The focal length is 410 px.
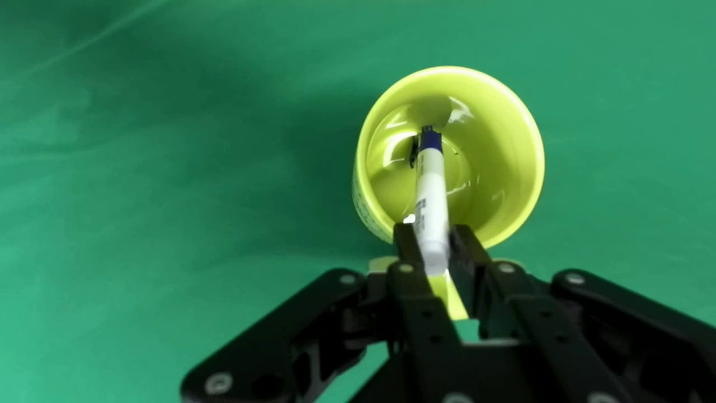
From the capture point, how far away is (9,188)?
0.264 metres

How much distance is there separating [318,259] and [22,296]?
186 mm

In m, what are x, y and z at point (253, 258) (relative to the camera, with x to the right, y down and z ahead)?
(-0.070, 0.036, 0.268)

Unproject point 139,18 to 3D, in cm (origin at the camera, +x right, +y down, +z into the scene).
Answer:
(-15.0, -12.6, 28.0)

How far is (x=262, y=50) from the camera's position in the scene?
0.282 metres

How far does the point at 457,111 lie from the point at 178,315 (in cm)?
21.2

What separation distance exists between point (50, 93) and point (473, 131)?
27.4cm

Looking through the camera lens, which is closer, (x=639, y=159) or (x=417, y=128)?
(x=417, y=128)

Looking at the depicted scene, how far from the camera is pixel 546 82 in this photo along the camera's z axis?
291mm

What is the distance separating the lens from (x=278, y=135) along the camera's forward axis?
10.90 inches

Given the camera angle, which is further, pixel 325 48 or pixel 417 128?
pixel 325 48

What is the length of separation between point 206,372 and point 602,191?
286 mm

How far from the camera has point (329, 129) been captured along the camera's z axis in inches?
10.99

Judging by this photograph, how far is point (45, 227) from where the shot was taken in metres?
0.263

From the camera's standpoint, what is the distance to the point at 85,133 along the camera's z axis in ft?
0.887

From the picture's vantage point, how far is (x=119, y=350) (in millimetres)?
258
